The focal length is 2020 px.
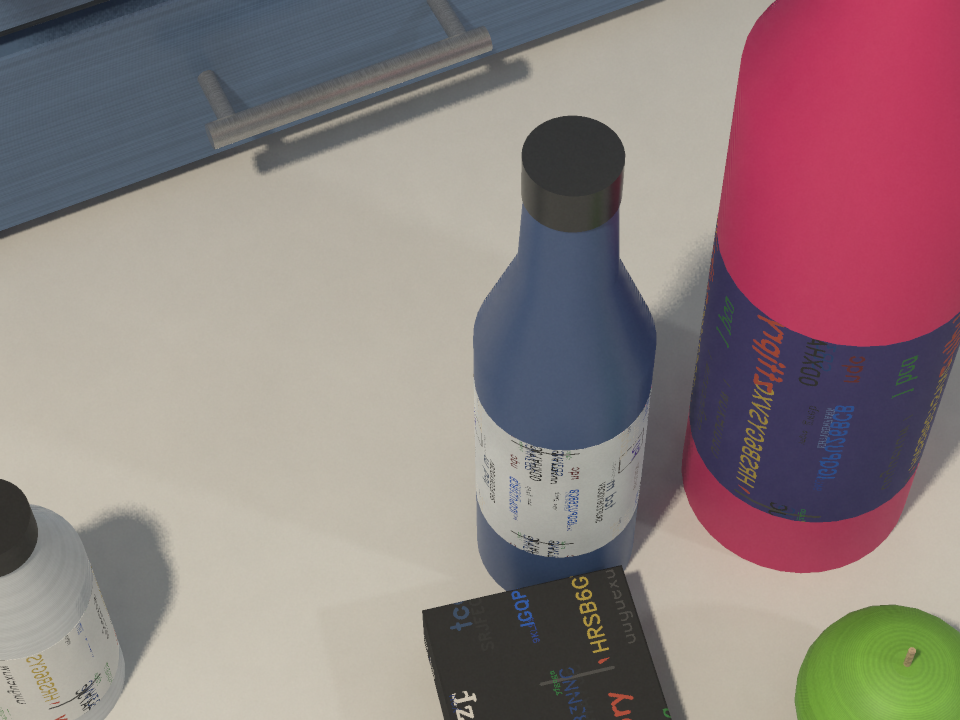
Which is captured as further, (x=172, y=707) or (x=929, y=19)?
(x=172, y=707)

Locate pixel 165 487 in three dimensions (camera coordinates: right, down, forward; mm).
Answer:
(-123, 50, 790)

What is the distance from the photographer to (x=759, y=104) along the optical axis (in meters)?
0.587

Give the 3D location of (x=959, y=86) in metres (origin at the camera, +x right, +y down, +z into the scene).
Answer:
(0.133, -0.076, 0.560)

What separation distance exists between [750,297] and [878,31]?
0.119 meters

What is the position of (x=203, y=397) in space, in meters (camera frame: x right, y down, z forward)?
(-0.111, 0.015, 0.813)

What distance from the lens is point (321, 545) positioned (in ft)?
2.545

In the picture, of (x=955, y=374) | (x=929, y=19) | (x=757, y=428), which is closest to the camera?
(x=929, y=19)

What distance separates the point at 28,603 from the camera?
25.89 inches

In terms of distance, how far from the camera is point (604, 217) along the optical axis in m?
0.589

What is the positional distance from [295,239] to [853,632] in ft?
0.984

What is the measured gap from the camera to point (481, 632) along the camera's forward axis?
28.49 inches

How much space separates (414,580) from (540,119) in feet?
0.762

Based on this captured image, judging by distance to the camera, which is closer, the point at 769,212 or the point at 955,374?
the point at 769,212

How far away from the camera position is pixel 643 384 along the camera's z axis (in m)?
0.657

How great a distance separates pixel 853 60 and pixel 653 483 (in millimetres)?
267

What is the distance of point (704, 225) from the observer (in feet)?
2.816

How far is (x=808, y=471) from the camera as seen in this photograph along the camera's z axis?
704 mm

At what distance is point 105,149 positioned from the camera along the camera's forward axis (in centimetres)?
83.4

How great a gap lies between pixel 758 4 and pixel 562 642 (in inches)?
13.74

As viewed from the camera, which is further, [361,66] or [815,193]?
[361,66]

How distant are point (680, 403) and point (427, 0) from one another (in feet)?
0.658

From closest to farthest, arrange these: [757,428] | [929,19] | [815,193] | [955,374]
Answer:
[929,19] → [815,193] → [757,428] → [955,374]
